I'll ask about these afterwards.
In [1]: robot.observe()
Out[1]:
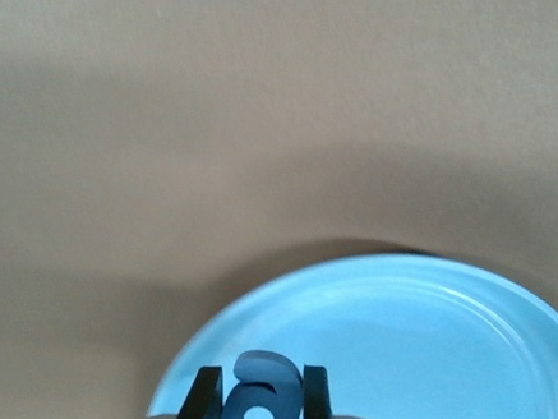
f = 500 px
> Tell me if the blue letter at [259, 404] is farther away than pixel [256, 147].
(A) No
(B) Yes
A
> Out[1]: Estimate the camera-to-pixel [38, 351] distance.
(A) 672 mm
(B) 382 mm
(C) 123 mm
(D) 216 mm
D
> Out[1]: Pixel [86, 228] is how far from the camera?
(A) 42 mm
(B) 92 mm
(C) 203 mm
C
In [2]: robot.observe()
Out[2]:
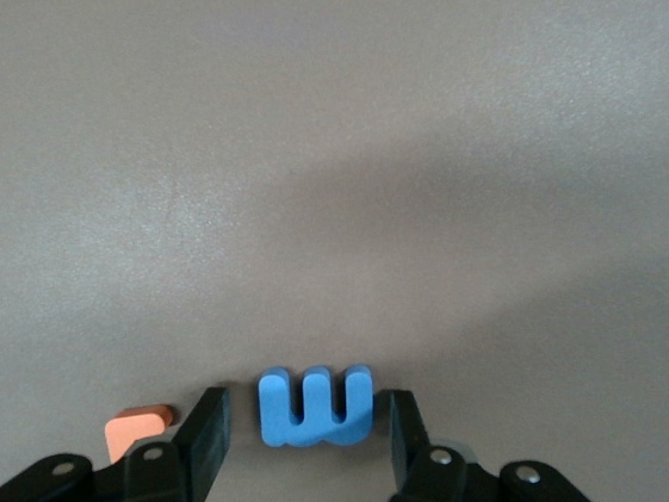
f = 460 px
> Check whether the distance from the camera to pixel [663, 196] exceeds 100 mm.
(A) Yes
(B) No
A
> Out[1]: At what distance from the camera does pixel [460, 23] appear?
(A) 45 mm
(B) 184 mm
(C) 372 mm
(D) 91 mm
B
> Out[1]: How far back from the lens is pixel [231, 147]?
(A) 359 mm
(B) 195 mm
B
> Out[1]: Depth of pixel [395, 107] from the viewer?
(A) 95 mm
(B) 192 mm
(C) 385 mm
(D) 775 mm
B
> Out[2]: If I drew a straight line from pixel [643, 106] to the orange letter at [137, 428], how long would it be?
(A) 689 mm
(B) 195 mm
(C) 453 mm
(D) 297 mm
B
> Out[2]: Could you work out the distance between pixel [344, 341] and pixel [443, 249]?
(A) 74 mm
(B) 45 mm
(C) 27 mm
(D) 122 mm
B
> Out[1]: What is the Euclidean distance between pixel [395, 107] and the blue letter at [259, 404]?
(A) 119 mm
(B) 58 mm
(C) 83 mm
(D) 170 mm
A
